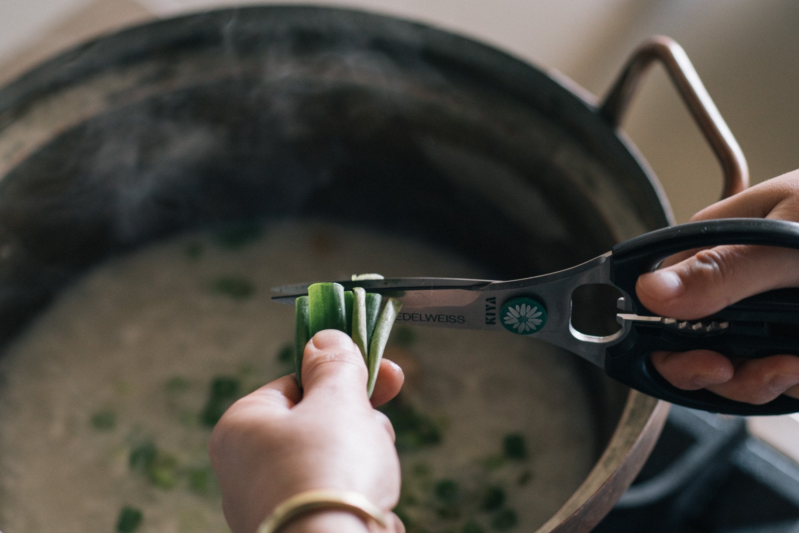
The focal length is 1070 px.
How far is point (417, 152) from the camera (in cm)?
58.9
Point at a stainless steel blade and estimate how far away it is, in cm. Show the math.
Location: (491, 300)
Edges: (280, 288), (628, 310)
Apparent size = √((628 - 280)² + (310 - 288)²) = 349 px
Actual size ≈ 12.8 cm
Depth = focal length × actual size / apparent size = 1070 × 12.8 / 349 = 39.2 cm
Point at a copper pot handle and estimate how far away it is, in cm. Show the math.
Location: (688, 97)
Edges: (631, 56), (748, 171)
Apparent size = √((748 - 631)² + (171 - 56)²) = 164 px
Actual size ≈ 7.1 cm
Depth = focal length × actual size / apparent size = 1070 × 7.1 / 164 = 46.3 cm
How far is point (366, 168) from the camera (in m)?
0.614
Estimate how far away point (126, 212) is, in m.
0.600
